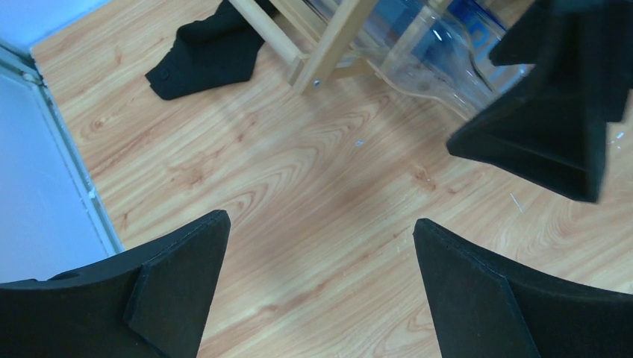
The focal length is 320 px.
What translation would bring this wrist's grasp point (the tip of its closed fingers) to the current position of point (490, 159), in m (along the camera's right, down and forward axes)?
(0.095, -0.031, 0.030)

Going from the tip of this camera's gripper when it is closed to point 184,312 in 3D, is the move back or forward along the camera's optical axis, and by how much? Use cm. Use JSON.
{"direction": "back", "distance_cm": 4.4}

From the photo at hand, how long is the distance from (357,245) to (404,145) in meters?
0.120

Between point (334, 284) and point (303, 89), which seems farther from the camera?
point (334, 284)

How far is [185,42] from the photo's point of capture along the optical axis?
36.5 cm

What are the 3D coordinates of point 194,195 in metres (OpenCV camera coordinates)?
(-0.144, 0.015, 0.363)

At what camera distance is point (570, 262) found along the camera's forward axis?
12.45 inches

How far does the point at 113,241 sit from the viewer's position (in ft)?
1.223

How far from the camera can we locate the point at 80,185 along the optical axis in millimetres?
397

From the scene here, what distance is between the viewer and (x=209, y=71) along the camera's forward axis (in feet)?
1.219

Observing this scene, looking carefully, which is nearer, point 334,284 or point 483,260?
point 483,260

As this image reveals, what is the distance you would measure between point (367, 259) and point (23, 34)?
1.734 feet

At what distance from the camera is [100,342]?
6.7 centimetres

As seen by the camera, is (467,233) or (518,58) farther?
(467,233)

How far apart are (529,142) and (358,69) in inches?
5.14

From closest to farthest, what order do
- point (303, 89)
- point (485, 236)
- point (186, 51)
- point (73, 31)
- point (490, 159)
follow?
point (490, 159) → point (303, 89) → point (485, 236) → point (186, 51) → point (73, 31)

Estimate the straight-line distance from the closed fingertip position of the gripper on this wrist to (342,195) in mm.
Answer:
201

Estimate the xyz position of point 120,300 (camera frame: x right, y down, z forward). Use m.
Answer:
(-0.046, 0.027, 0.073)

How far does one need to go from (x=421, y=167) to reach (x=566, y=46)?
24.5 centimetres

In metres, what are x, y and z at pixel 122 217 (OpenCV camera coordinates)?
(-0.229, 0.040, 0.366)

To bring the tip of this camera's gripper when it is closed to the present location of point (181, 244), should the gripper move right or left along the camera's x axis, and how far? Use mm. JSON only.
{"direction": "left", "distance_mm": 44}

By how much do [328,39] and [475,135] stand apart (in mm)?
97

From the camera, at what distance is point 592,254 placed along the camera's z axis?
0.316 m

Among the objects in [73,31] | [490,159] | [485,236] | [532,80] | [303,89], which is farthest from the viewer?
[73,31]

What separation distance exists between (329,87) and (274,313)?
256 millimetres

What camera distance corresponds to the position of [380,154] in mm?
354

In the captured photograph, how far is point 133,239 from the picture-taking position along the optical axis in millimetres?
359
